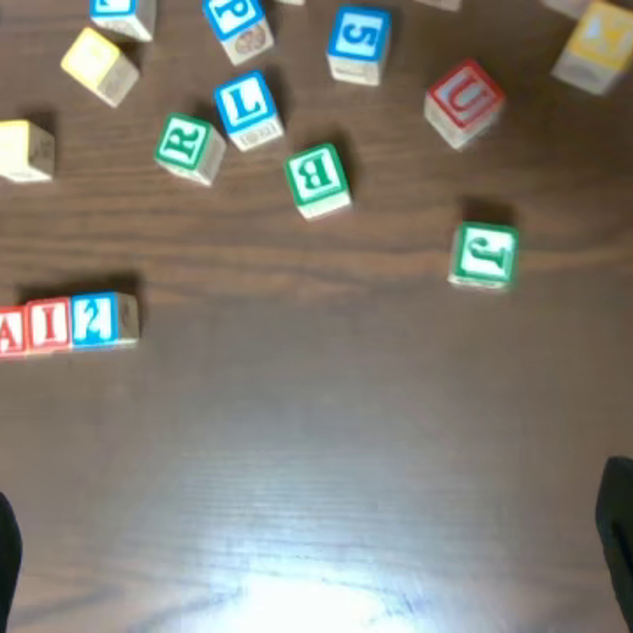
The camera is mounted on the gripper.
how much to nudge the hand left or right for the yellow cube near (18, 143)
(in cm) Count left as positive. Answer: 17.0
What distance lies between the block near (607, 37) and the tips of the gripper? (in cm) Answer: 31.7
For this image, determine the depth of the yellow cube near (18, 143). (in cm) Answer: 35.5
